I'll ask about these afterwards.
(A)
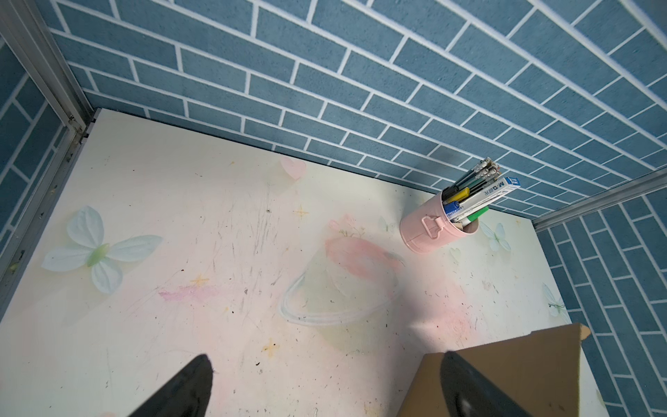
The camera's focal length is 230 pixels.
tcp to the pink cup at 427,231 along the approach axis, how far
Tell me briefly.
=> 34.6 centimetres ahead.
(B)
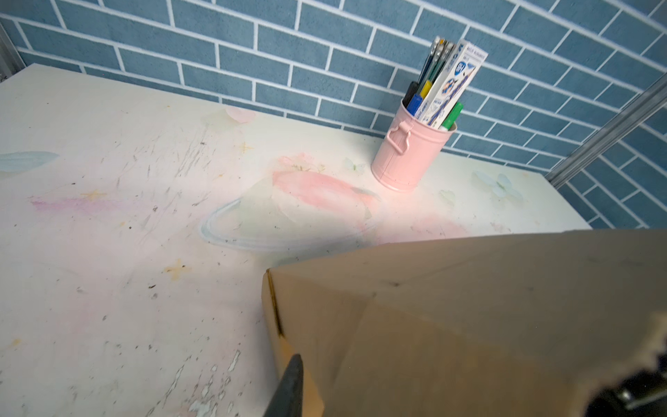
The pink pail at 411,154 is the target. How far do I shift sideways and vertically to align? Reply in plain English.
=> Needs 14.5 centimetres right and 1.6 centimetres up to point at the pink pail at 411,154.
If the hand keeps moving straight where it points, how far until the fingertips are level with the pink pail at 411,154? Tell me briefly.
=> Roughly 32.5 centimetres.
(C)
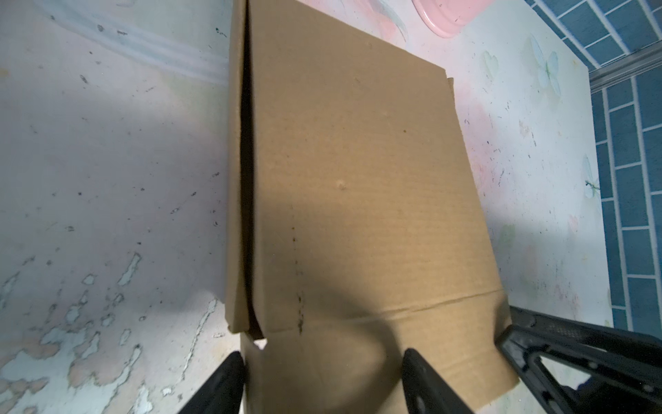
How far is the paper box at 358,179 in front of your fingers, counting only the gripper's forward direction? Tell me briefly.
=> The paper box at 358,179: 4.9 centimetres.
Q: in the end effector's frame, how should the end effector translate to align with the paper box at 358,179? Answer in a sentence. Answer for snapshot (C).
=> 1.9 centimetres right and 5.5 centimetres up should do it.
